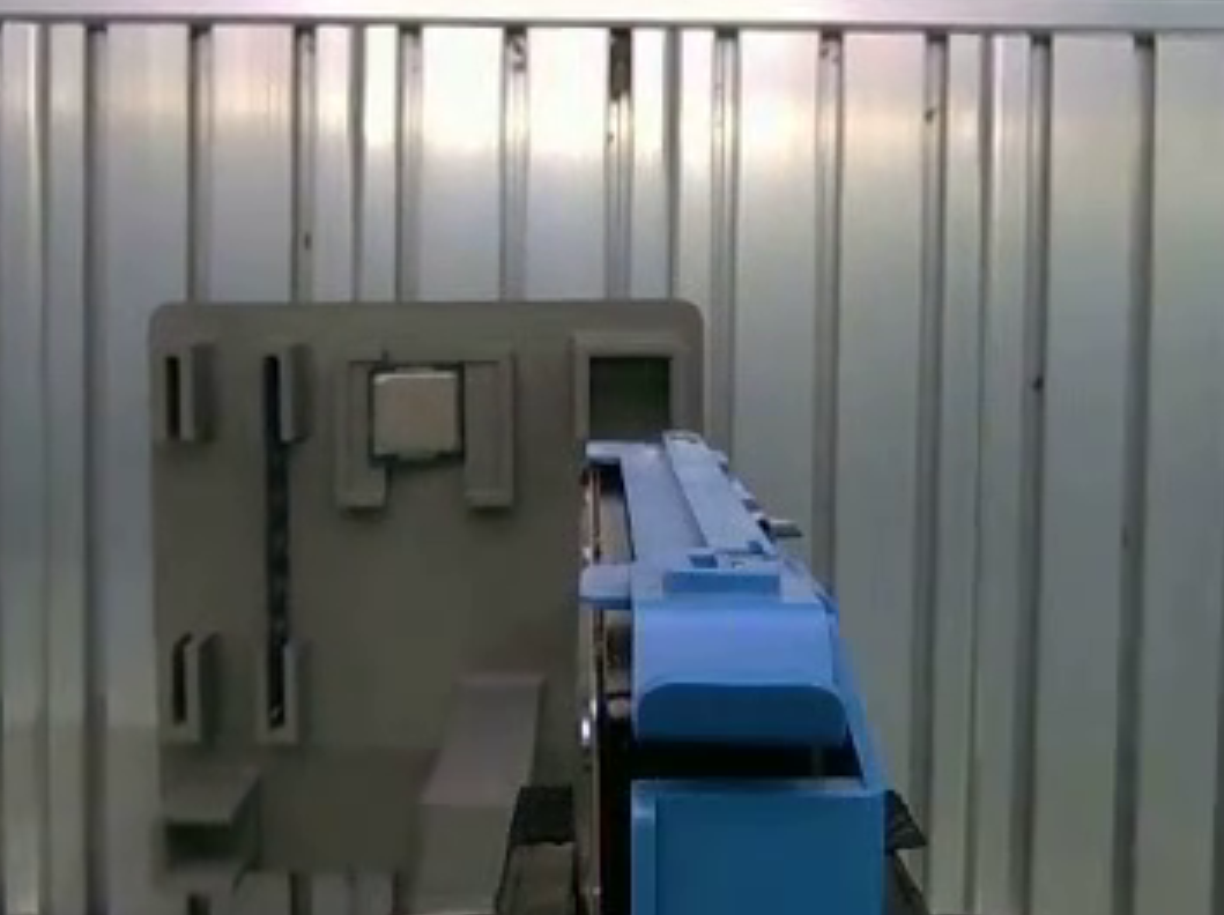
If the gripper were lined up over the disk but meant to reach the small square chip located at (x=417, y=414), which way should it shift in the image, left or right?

left

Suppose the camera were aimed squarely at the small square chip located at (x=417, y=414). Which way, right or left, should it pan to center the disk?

right

